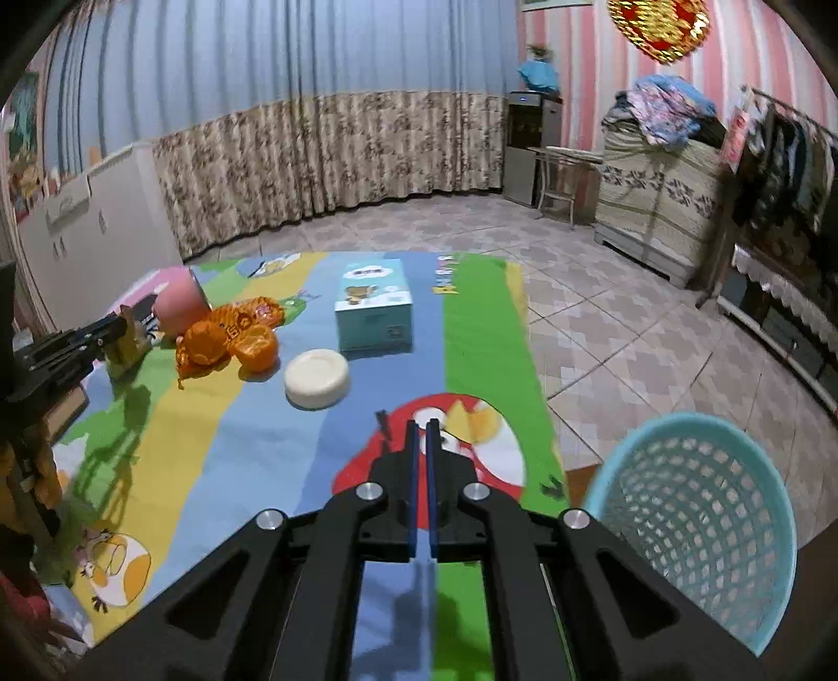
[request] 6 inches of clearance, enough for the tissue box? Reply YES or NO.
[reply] YES
